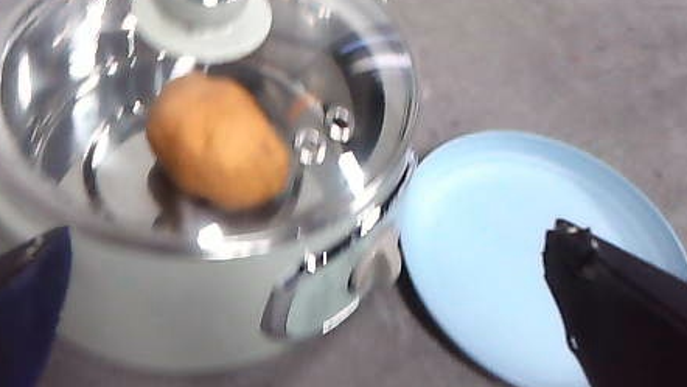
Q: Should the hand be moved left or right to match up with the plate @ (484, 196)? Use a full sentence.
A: With respect to the fingers, the plate @ (484, 196) is located on the right.
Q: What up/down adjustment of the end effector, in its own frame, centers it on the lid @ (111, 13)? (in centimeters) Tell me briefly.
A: Move 2.7 centimeters down.
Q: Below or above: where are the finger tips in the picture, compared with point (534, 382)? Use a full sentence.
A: In the picture, the finger tips are above point (534, 382).
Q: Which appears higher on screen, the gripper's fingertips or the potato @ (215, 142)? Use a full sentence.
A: In the photo, the potato @ (215, 142) appears higher than the gripper's fingertips.
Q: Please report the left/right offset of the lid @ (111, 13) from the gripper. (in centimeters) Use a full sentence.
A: The off-center distance of the lid @ (111, 13) from the gripper centerline is 12.2 centimeters to the left.
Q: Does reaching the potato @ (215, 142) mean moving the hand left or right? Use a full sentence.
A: To line up with the potato @ (215, 142), the gripper must shift left.
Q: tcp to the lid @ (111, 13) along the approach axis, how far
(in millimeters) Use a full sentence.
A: To be level with the lid @ (111, 13), the gripper must still advance 306 millimeters.
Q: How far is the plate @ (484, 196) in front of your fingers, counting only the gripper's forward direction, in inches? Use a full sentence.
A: Looking down the gripper's axis, the fingertips are behind the plate @ (484, 196) by 13.4 inches.
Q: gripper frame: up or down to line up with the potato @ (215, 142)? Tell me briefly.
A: You'd move down.
